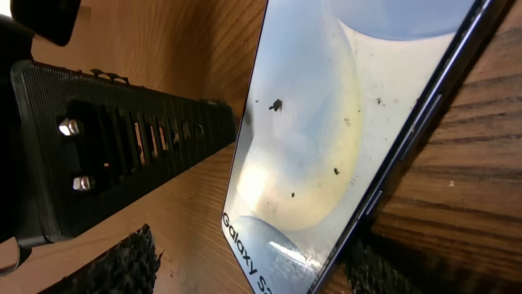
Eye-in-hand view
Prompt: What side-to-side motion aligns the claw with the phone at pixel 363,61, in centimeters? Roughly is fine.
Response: 3 right

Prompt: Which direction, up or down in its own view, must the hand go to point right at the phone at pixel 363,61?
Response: up

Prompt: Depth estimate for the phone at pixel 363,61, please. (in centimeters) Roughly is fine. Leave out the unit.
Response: 8

